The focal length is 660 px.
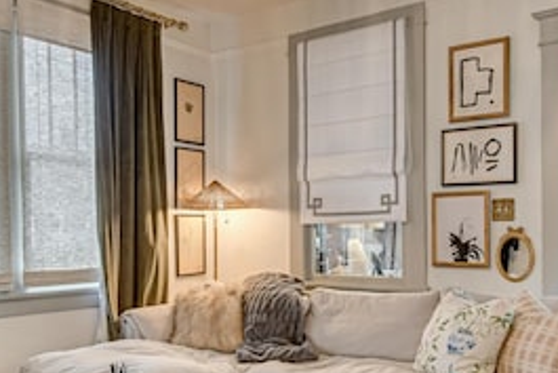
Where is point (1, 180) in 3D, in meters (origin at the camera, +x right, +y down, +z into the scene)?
(-1.58, -0.03, 3.85)

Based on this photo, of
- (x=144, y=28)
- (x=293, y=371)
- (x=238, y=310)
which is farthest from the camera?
(x=144, y=28)

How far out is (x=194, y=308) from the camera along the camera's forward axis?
12.9 ft

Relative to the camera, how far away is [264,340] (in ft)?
12.1

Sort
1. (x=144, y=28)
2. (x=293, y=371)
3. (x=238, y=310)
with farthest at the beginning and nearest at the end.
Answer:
1. (x=144, y=28)
2. (x=238, y=310)
3. (x=293, y=371)

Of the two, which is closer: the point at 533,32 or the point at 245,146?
the point at 533,32

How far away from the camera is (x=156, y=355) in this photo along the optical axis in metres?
3.54

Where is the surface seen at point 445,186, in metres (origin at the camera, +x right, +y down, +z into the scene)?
(1.04, 0.00, 4.05)

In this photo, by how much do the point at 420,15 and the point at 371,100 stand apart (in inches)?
24.4

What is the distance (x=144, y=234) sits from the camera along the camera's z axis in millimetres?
4439

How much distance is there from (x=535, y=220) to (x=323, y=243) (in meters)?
1.54

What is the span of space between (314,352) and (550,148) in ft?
5.73

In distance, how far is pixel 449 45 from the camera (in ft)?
13.4

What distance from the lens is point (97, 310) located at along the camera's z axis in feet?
14.2

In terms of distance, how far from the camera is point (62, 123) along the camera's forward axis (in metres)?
4.15

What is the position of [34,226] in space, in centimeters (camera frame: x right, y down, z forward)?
(-144, 24, 398)

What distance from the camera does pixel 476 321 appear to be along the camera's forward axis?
2946mm

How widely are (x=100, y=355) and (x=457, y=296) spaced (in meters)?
1.87

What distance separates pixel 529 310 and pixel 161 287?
2.51 m

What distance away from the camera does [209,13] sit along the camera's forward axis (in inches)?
204

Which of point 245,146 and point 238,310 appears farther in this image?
point 245,146

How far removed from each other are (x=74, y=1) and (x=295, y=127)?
169cm
